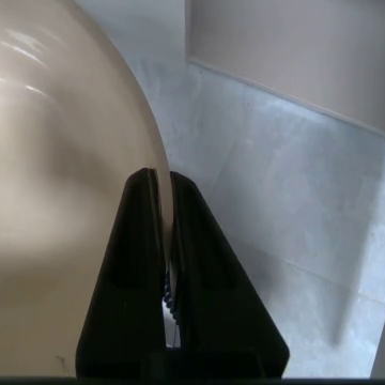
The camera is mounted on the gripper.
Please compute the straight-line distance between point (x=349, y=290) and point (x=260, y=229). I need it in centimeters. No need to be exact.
That's roughly 18 cm.
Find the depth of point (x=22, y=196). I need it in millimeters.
Roughly 151 mm.
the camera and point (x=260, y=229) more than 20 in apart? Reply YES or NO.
YES
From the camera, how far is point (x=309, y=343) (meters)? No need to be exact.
Approximately 0.67 m.
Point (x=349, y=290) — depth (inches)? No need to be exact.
26 in from the camera.
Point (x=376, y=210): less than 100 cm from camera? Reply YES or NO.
YES
